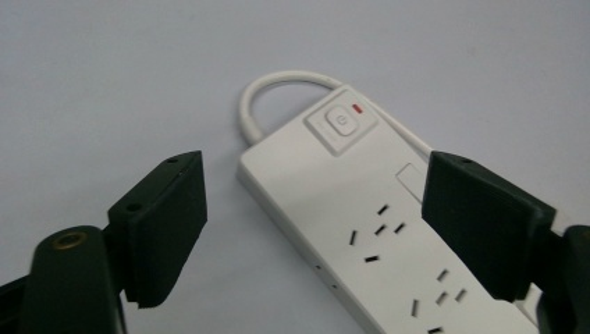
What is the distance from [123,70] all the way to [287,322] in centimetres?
18.0

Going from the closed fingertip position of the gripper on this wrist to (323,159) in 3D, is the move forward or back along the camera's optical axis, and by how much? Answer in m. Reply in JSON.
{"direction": "forward", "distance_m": 0.052}

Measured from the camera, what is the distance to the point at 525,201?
7.1cm

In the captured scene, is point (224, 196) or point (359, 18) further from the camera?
point (359, 18)

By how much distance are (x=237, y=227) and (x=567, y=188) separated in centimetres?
23.4

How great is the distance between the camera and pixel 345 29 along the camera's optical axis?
23.4 centimetres

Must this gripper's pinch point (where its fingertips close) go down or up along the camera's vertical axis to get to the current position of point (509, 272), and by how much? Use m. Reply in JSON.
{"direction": "down", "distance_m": 0.019}

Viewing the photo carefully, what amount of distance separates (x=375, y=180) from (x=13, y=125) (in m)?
0.20

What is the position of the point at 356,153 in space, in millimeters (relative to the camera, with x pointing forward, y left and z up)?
(170, -35, 8)

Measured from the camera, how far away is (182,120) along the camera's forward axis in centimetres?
18.5

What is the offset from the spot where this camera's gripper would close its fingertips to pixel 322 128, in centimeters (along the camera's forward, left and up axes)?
(5.6, -0.6, 2.9)

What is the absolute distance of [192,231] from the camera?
0.299 ft

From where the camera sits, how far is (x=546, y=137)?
230 millimetres

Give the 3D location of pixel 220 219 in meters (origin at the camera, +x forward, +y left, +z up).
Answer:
(0.169, 0.042, -0.029)

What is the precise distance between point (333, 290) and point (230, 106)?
0.13 metres

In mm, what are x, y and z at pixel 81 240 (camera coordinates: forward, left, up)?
(66, 47, -16)

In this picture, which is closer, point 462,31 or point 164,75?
point 164,75

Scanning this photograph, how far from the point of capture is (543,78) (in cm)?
25.3

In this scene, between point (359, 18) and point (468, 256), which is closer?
point (468, 256)

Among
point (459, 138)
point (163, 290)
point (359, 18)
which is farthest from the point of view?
point (359, 18)

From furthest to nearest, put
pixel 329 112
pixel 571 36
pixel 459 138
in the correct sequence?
pixel 571 36, pixel 459 138, pixel 329 112

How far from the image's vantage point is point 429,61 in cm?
23.7

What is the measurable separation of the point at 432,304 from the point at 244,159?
11.9 cm

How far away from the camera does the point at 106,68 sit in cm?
18.8

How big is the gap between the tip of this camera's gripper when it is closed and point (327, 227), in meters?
0.05

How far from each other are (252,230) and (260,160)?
0.04 metres

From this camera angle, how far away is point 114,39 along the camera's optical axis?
19.6 centimetres
